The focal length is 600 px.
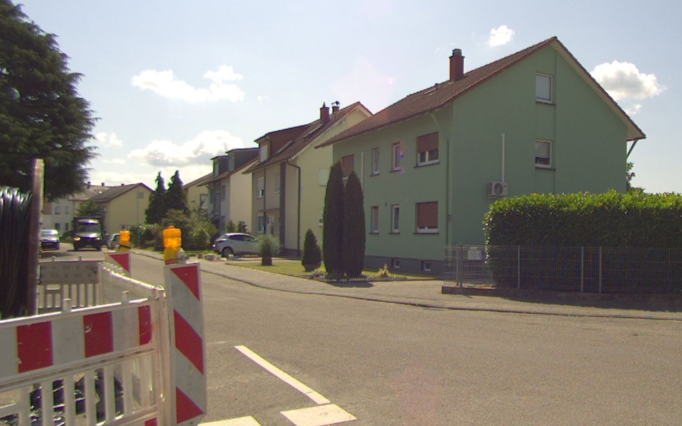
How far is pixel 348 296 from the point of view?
1394 centimetres

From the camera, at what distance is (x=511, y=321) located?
31.4 feet

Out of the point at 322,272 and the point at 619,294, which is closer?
the point at 619,294

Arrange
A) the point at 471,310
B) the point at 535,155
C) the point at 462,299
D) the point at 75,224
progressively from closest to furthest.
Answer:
the point at 471,310 → the point at 462,299 → the point at 535,155 → the point at 75,224

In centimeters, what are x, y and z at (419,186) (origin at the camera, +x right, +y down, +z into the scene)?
(332, -107, 2483)

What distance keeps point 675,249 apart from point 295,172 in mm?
29151

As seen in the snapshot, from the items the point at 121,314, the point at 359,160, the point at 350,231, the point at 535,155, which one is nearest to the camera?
the point at 121,314

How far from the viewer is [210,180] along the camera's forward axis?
62.6 metres

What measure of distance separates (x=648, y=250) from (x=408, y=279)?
6.92 meters

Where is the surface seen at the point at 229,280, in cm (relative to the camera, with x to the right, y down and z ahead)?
(-331, 197, 1851)

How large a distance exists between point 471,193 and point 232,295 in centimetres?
1260

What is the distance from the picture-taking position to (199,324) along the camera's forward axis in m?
9.39

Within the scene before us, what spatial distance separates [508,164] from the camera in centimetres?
2411

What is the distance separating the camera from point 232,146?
56.5m

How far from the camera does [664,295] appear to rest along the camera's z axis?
13151 millimetres

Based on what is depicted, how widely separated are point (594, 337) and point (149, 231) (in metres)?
56.3

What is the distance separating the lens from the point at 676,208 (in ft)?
44.1

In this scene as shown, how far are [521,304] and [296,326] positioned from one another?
223 inches

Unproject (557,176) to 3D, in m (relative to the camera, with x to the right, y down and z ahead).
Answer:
(9.51, -1.52, 25.27)

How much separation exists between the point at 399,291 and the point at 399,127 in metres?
12.9

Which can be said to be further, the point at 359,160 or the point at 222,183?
the point at 222,183

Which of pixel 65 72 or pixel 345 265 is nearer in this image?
pixel 345 265

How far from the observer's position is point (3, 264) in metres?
8.03
